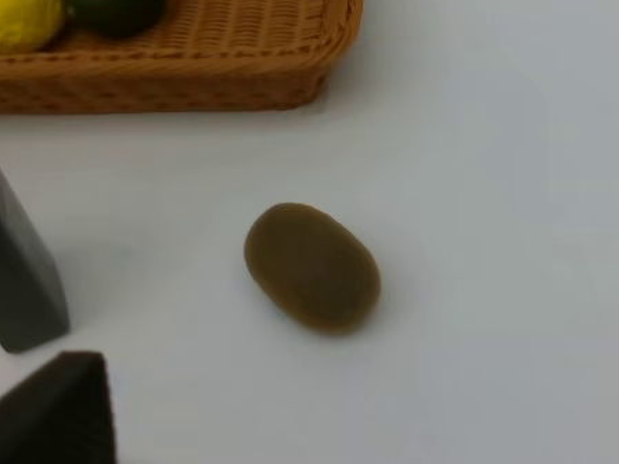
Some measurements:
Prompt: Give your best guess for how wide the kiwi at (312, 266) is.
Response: Around 54 mm

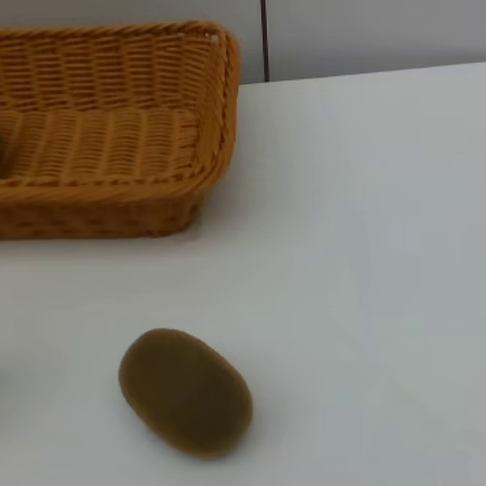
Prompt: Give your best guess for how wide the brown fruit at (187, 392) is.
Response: Around 54 mm

